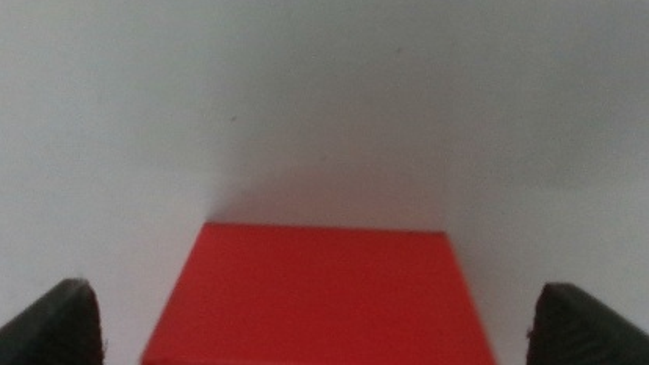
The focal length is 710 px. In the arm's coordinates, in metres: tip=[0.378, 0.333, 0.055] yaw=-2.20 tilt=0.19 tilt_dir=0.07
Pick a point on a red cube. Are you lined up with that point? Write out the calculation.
Red cube: pixel (320, 325)
Spot straight below the gripper: (314, 333)
Error right in the picture ~ 0.002 m
Error up in the picture ~ 0.001 m
Picture right, in the arm's axes = (cos(yaw), sin(yaw)) = (cos(-2.20), sin(-2.20)) = (-0.589, -0.808)
Picture up, in the arm's axes = (-sin(yaw), cos(yaw)) = (0.808, -0.589)
Move = error right * picture right + error up * picture up = 0.002 * (-0.589, -0.808) + 0.001 * (0.808, -0.589) = (0.000, -0.002) m
Goal = tip + move = (0.378, 0.333) + (0.000, -0.002) = (0.378, 0.331) m
Distance to move = sqrt(0.000**2 + (-0.002)**2) = 0.002 m
Lined up (within 0.02 m)? 0.002 < 0.02, so yes
